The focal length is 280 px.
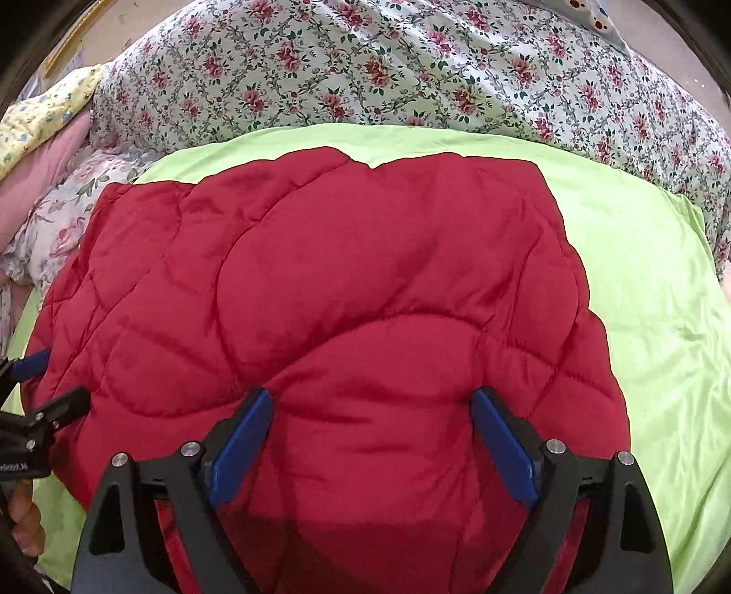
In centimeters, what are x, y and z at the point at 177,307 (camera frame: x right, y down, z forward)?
(-8.9, -0.3, 10.8)

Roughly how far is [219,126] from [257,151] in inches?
5.83

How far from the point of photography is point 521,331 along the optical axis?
105mm

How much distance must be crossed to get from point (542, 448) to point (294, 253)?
0.119m

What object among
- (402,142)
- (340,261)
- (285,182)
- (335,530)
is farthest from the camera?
(402,142)

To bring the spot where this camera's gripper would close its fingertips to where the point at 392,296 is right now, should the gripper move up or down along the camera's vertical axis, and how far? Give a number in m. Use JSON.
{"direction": "up", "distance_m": 0.044}

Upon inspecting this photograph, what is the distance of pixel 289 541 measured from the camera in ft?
0.261

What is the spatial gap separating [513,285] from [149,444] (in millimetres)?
173

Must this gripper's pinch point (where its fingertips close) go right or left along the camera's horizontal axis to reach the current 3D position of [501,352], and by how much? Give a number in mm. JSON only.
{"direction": "right", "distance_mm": 51}

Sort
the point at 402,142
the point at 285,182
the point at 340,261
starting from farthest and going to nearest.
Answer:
the point at 402,142 → the point at 285,182 → the point at 340,261

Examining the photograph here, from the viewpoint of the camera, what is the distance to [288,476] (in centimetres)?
9.3

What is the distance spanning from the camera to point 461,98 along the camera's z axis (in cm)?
33.3

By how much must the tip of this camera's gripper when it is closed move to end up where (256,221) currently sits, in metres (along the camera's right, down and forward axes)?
(-0.066, -0.089, 0.016)

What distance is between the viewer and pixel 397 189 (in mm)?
138

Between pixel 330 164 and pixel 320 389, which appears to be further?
pixel 330 164

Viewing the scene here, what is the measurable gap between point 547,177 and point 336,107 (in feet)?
1.119

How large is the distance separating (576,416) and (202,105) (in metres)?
0.634

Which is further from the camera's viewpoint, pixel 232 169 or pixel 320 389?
pixel 232 169

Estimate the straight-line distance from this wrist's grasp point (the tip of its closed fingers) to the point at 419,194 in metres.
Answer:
0.101

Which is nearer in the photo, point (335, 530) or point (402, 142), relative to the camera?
point (335, 530)

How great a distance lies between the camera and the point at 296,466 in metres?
0.095

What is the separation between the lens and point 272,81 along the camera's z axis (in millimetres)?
326

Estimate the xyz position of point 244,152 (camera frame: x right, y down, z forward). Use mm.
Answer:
(-202, -258, 366)

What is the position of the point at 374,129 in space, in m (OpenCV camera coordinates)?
(0.005, -0.289, 0.374)

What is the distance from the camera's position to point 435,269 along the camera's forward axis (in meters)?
0.115

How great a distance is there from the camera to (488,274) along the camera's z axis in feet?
0.382

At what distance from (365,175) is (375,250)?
2.59 inches
